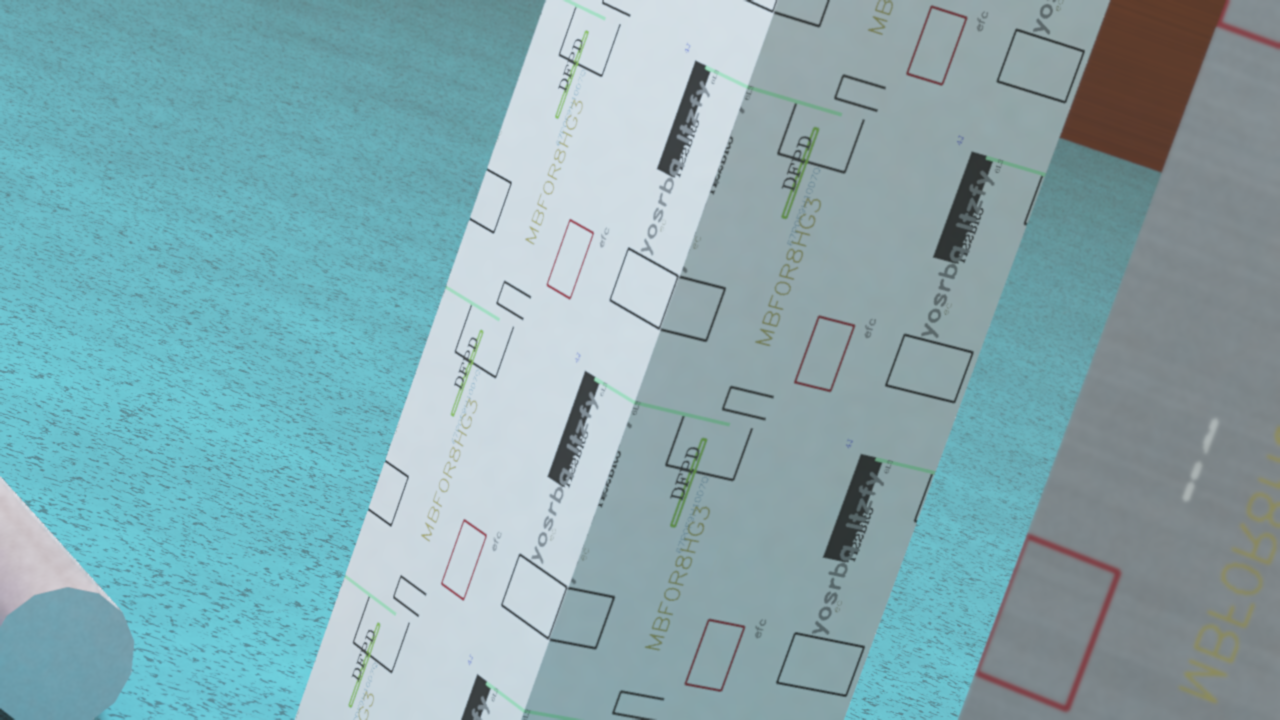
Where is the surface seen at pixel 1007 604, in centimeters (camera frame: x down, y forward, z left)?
(2.7, 46.6, -4.0)

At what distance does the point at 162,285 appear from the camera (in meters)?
1.24

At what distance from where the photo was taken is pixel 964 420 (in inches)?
60.72

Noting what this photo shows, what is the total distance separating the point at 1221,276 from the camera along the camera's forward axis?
0.46 m

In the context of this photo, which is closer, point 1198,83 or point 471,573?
point 1198,83

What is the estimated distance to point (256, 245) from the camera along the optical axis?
4.486 ft

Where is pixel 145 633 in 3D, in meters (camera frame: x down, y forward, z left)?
(0.054, 0.843, 0.097)

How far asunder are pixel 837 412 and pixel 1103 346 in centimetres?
28.9

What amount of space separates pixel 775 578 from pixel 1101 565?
0.29 m

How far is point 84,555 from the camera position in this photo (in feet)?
2.91

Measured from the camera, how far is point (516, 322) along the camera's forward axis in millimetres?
759

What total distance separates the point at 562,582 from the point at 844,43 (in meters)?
0.10

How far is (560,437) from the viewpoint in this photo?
74.1 cm

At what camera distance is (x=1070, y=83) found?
755 mm

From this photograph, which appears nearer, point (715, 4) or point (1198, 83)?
point (1198, 83)

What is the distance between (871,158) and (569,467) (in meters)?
0.07

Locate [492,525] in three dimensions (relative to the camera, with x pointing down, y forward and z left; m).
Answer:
(0.029, 0.753, 0.026)

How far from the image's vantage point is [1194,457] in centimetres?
46.0

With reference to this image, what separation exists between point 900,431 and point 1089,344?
1.17 meters

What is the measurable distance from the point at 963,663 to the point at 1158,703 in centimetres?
64.1
